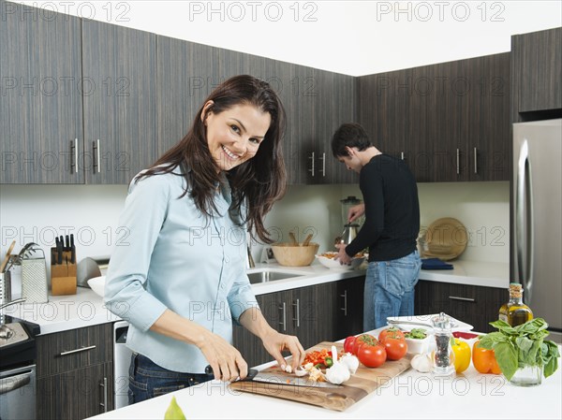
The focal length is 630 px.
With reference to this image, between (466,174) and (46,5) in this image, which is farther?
(466,174)

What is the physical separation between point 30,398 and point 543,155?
8.16 feet

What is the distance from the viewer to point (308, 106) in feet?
12.6

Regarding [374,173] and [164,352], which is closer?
[164,352]

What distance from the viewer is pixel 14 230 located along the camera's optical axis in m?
2.89

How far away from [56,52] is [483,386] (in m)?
2.11

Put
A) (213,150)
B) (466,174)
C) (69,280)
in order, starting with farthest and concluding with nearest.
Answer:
(466,174) → (69,280) → (213,150)

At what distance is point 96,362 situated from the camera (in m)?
2.47

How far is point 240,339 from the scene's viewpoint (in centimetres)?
313

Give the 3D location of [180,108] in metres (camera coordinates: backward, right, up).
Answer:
(-3.14, -0.50, 0.51)

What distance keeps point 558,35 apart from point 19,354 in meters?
2.75

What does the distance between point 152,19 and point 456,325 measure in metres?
2.40

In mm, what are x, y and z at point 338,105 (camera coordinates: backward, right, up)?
(-4066, 372, 678)

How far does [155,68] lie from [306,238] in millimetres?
1664

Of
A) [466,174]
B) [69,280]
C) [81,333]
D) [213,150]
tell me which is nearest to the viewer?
[213,150]

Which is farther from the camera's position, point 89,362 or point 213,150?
point 89,362

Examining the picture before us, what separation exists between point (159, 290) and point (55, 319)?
93cm

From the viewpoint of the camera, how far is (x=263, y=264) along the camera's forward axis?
4016mm

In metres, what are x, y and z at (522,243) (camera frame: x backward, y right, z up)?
(-3.11, 1.19, -0.17)

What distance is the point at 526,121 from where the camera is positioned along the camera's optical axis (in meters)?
3.25

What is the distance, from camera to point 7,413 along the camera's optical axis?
2115mm

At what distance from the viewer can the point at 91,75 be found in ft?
9.09

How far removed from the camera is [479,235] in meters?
4.10
